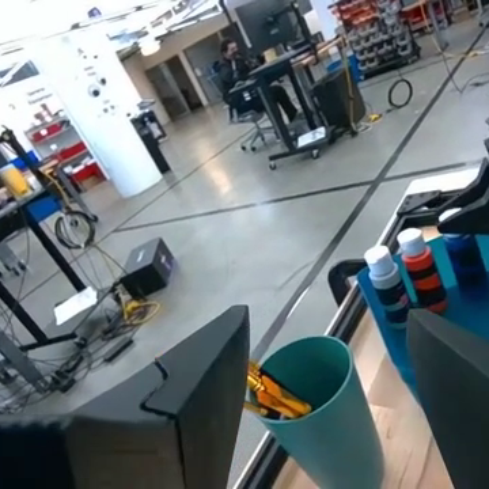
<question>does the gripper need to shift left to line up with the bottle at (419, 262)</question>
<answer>nope</answer>
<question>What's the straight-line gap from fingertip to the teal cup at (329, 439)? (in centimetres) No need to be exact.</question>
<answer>23</answer>
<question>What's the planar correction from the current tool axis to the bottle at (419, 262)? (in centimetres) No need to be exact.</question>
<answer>13 to the right and 12 down</answer>
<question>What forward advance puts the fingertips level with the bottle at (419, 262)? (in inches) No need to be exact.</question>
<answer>14</answer>
